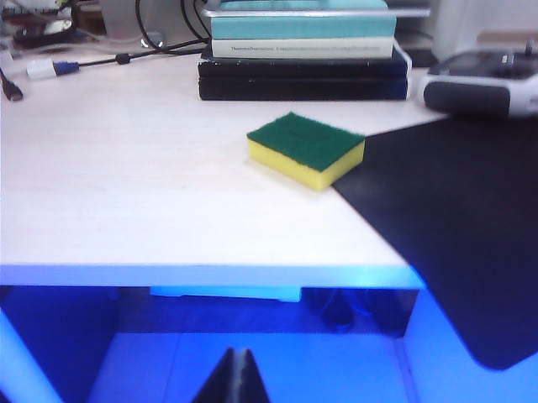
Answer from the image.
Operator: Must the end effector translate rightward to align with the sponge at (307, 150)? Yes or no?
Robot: yes
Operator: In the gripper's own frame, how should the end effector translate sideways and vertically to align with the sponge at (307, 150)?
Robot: right by 3.6 cm / down by 5.5 cm
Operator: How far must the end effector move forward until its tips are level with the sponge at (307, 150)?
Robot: about 28.2 cm
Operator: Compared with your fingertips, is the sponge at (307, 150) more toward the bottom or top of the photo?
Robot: top
